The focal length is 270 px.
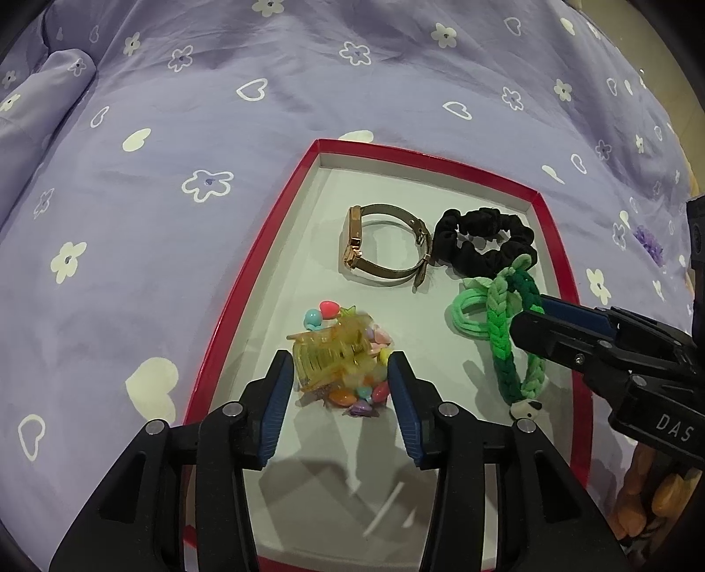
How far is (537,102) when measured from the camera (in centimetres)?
27.2

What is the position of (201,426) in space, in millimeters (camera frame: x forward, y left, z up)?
(66, 41, -41)

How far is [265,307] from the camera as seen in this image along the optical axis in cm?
15.3

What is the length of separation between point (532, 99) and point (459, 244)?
1.213ft

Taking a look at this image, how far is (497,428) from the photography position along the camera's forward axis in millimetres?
68

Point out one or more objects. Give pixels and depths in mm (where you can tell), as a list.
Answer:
- colourful bead bracelet (361,396)
- purple bedspread (176,131): 206 mm
- purple hair tie (648,242)
- black scrunchie (484,242): 176 mm
- red-rimmed white tray (247,286): 141 mm
- light green hair tie (466,312)

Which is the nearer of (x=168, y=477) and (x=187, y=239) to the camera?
(x=168, y=477)

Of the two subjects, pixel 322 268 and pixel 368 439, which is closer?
pixel 368 439

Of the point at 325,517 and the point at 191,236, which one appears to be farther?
the point at 191,236

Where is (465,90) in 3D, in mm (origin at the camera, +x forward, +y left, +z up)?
(267, -170, 271)

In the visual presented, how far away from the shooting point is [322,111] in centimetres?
23.5

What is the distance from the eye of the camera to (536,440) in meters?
0.054

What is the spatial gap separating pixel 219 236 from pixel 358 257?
0.302 ft

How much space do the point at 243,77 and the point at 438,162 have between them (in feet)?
0.802

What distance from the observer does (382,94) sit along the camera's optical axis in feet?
0.812

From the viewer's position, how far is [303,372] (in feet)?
0.393

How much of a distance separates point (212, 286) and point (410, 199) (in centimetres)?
16.0

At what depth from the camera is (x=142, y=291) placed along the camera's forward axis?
139 millimetres
